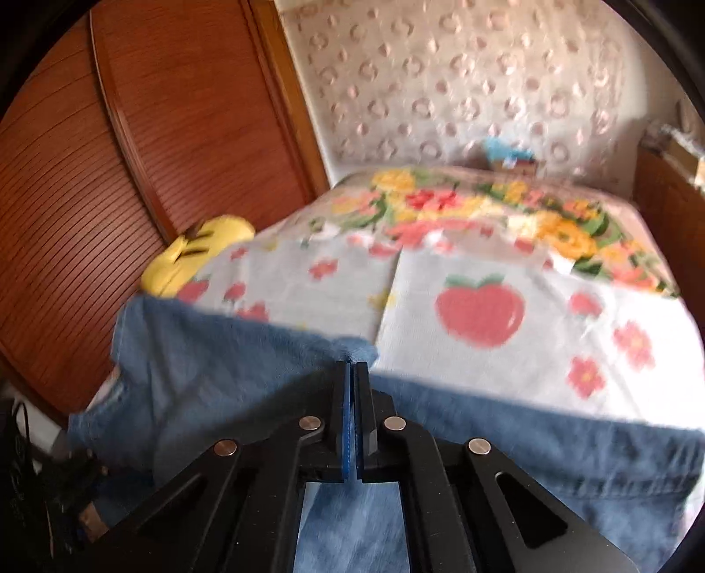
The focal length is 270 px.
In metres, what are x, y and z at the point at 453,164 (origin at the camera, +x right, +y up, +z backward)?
(0.713, 0.945, -1.600)

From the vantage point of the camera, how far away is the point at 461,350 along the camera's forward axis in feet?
0.617

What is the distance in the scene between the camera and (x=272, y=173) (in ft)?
3.368

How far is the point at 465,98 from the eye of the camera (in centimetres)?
124.1

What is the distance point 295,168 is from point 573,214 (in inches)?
46.52

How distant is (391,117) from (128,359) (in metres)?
1.972

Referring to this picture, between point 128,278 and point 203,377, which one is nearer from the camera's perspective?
point 203,377

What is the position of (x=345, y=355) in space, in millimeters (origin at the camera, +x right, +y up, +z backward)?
(-2, -30, -152)

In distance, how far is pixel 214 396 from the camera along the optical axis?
0.534 feet

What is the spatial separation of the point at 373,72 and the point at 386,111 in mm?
310

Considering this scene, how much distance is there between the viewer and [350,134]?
1.781 metres

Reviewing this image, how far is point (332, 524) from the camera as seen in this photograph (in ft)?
0.373

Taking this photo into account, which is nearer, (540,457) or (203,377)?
(540,457)

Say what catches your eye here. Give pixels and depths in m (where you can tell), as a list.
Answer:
- wooden sliding door (132, 176): 0.551 m
- pants (246, 353): 0.176 m
- yellow plush toy (194, 251): 0.639 m
- wooden cabinet (669, 193)

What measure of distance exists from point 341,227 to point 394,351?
71.7cm

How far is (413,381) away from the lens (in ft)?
0.552

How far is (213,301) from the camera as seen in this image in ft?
1.049

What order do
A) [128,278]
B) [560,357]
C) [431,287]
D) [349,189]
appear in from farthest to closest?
[349,189], [128,278], [431,287], [560,357]
